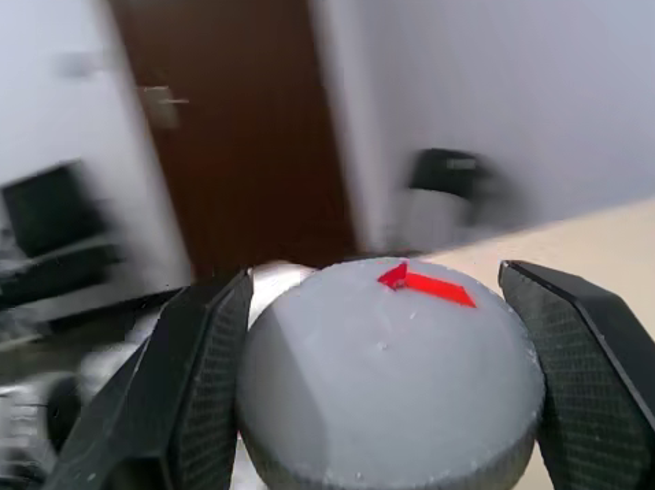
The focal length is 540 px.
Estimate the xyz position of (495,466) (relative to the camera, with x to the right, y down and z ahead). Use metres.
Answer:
(0.022, 0.029, 0.070)

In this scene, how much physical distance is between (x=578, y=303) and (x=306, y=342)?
4.0 centimetres

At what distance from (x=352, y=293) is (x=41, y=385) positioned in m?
0.297

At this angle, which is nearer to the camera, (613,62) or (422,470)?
(422,470)

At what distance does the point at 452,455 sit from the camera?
0.225 feet

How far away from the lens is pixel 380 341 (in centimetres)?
8.0

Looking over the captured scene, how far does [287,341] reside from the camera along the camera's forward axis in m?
0.084

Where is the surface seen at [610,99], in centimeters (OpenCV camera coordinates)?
(46.3, -23.9, 86.3)

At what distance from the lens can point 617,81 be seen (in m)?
0.846

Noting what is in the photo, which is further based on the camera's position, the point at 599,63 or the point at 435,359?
the point at 599,63

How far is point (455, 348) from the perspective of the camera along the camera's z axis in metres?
0.079

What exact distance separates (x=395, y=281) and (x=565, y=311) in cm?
2.7

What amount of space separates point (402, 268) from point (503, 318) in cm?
1.9

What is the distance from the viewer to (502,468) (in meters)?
0.071

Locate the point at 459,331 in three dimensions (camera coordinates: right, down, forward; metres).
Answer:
(0.020, 0.013, 0.081)

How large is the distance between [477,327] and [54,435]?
0.979 feet

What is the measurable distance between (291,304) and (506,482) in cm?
4.2

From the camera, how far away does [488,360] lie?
0.078 meters

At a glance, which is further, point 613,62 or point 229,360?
point 613,62

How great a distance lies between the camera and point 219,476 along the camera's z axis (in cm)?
7.3

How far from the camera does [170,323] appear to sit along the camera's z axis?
7.3cm
